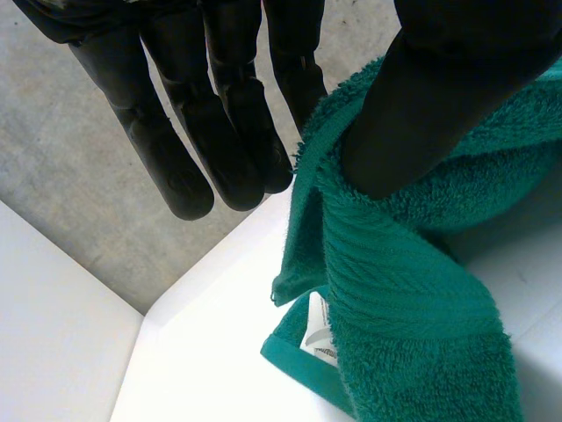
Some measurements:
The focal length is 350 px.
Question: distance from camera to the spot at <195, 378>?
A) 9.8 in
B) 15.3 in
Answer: B) 15.3 in

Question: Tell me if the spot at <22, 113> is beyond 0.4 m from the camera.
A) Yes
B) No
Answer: A) Yes

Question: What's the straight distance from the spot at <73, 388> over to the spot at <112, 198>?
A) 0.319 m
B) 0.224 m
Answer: A) 0.319 m

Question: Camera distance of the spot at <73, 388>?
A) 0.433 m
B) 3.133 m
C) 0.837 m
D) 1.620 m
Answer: A) 0.433 m

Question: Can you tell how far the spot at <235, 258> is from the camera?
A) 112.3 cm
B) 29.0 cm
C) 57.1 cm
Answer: C) 57.1 cm

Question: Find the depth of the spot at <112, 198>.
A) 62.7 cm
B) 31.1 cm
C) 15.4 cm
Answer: A) 62.7 cm

